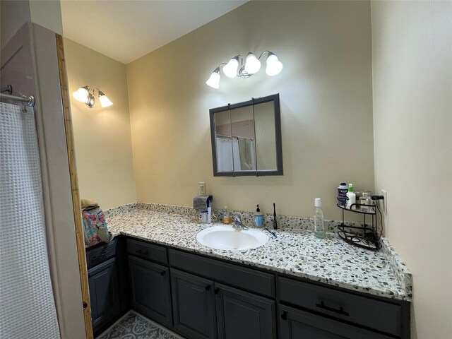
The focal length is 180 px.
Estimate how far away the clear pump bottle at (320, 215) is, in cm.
129.4
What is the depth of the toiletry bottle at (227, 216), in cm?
167.2
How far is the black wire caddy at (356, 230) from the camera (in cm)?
115.6
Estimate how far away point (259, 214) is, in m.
1.51
